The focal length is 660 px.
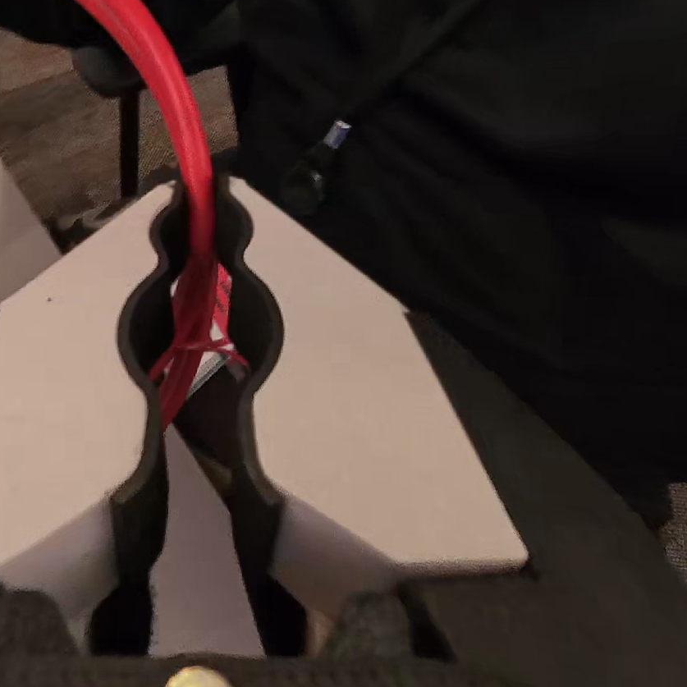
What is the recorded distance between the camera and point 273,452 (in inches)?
3.00

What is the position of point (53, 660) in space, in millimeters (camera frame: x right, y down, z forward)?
(-23, 25, 52)

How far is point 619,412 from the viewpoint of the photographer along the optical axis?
379 mm

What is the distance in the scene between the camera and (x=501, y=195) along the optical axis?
340 mm

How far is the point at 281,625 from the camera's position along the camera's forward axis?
0.373m

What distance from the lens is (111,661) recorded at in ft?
0.176

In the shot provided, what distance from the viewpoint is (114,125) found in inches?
54.43

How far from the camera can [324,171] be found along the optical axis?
37.0 centimetres

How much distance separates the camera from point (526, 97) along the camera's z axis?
1.022ft

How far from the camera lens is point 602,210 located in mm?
322
